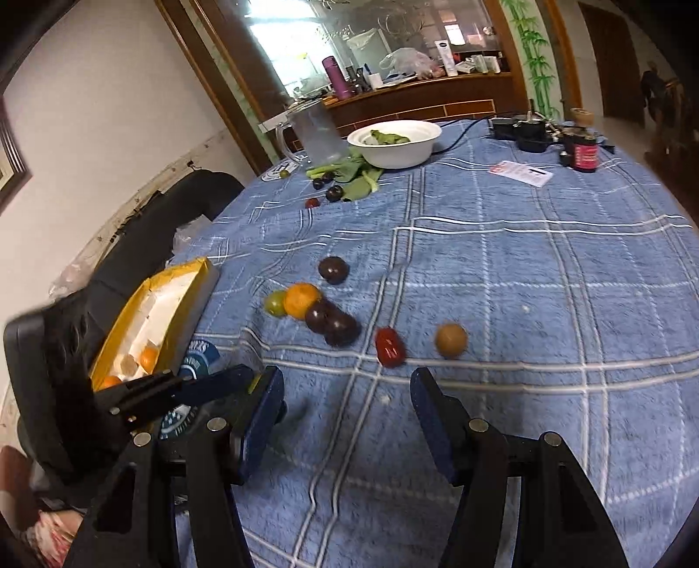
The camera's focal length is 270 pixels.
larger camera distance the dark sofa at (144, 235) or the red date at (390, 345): the dark sofa
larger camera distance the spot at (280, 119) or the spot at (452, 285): the spot at (280, 119)
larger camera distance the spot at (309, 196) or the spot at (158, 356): the spot at (309, 196)
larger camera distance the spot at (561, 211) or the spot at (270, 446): the spot at (561, 211)
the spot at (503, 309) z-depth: 16.8 cm
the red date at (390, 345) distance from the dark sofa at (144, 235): 128.0 cm
